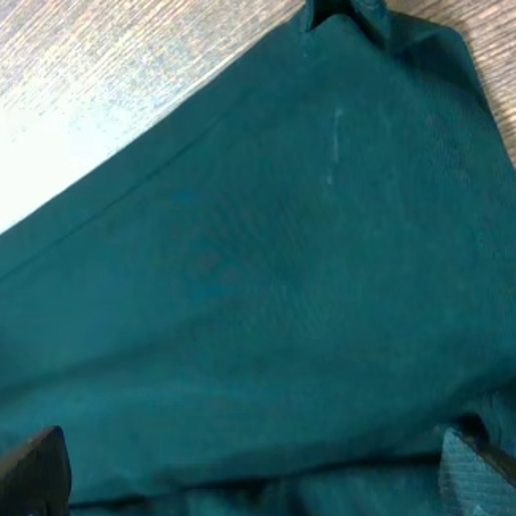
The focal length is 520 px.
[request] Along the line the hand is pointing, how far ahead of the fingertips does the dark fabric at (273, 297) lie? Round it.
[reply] 0.14 m
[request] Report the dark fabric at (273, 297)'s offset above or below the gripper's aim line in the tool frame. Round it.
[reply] 0.04 m down
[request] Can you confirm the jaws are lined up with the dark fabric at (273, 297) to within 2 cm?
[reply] no
